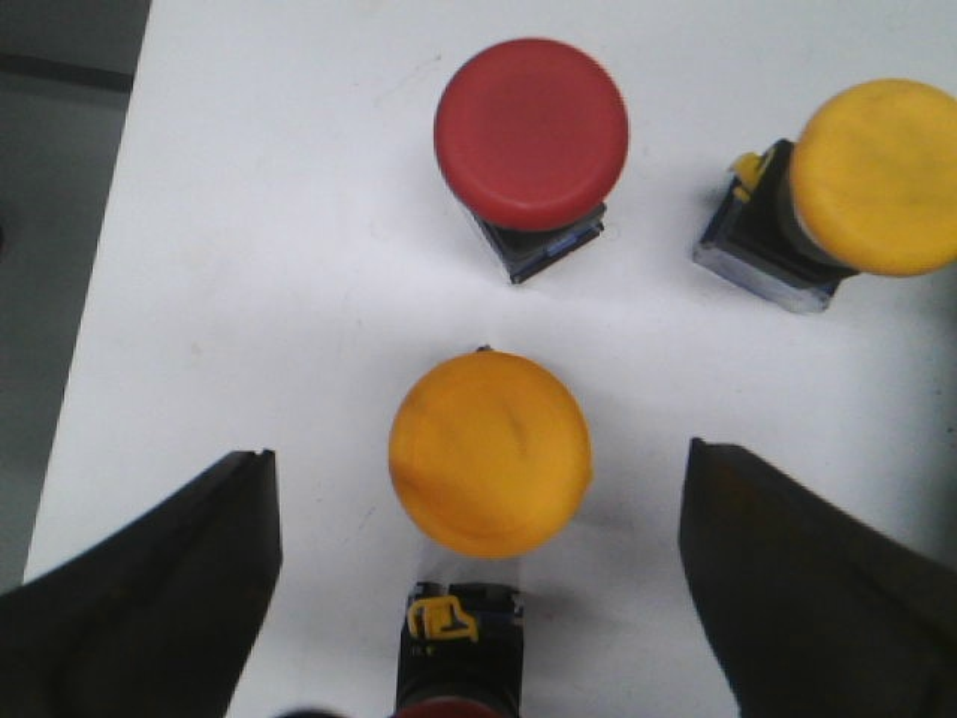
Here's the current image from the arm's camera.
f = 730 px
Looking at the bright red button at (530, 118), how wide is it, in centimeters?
Around 3.7cm
